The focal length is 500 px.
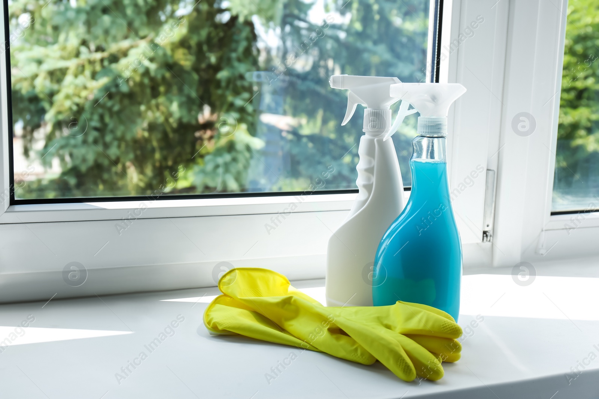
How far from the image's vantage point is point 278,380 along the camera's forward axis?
0.50 metres

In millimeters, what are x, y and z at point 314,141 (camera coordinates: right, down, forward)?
(24, -95, 815)

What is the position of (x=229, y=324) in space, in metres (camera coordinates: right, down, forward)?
(-0.08, 0.15, 0.58)

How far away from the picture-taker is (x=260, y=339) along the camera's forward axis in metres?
0.58

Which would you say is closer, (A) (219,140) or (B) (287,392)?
(B) (287,392)

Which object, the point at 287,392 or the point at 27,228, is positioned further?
the point at 27,228

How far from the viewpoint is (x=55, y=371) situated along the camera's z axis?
1.68 ft

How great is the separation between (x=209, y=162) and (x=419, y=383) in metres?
0.45

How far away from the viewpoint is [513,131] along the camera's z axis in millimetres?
844

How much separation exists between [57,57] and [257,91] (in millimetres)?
285

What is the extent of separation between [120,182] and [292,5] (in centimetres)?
37

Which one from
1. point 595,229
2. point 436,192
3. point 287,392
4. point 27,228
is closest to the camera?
point 287,392

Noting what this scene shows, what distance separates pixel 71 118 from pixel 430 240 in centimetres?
52

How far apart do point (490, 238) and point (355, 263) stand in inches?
14.5

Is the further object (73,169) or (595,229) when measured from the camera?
(595,229)

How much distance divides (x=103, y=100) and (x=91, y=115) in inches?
1.1

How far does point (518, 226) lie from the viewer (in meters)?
0.87

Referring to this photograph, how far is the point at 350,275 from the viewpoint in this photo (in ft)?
2.05

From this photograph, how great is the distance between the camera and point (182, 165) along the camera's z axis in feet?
2.51

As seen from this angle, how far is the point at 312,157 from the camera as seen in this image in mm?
817

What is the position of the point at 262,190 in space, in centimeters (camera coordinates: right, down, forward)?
(-6, -2, 81)

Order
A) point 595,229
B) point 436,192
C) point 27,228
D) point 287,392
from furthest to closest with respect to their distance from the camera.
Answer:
point 595,229
point 27,228
point 436,192
point 287,392

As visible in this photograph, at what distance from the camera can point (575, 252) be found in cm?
93
